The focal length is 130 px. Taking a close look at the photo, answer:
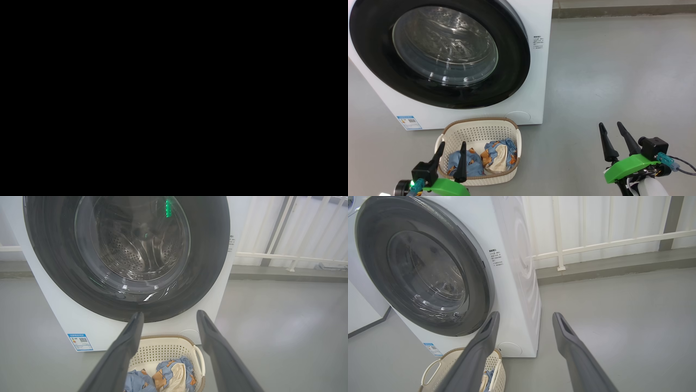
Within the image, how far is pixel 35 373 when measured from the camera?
47.9 cm

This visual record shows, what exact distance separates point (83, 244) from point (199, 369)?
1.583 feet

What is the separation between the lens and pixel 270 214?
42.56 inches

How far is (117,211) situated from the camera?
1.094 feet

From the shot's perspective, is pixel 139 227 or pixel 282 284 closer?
pixel 139 227

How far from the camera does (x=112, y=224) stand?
13.95 inches

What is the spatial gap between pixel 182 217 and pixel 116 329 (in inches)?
16.92

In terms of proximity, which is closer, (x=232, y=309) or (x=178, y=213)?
(x=178, y=213)

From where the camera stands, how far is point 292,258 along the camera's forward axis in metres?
1.162

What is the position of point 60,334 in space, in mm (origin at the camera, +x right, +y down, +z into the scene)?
(-543, 214, 638)

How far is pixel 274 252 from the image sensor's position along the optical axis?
119.7 centimetres

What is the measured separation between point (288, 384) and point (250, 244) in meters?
1.139

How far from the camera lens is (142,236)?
379 mm

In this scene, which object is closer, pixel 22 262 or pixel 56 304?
pixel 56 304

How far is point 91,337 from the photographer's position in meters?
0.510

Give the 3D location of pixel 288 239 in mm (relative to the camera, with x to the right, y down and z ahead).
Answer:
(961, -428, 1100)

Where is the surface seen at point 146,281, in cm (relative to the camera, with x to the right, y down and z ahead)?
(-8.7, -3.1, 44.3)

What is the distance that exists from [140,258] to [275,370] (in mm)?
688

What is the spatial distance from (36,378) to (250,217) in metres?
1.614

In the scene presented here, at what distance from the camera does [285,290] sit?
1.107m

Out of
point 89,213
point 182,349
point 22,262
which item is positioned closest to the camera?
point 89,213

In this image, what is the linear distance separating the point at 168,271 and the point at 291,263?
4.469 ft

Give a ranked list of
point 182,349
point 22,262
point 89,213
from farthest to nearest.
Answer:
point 22,262, point 182,349, point 89,213
